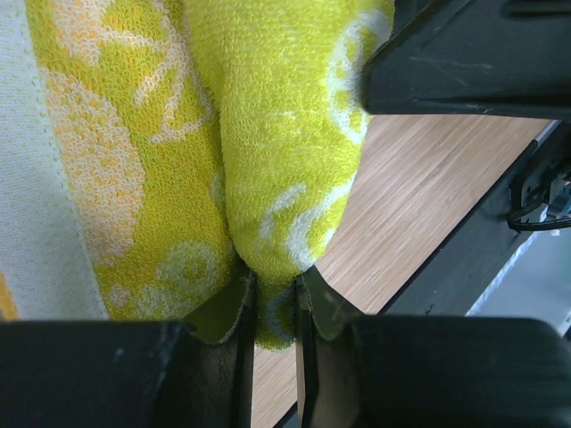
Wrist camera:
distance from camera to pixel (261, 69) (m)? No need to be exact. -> 0.10
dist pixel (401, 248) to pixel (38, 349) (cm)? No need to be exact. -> 22
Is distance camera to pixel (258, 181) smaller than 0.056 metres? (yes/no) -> No.
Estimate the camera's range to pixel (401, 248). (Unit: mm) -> 228
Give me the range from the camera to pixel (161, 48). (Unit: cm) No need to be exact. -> 11
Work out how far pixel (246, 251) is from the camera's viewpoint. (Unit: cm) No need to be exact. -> 12
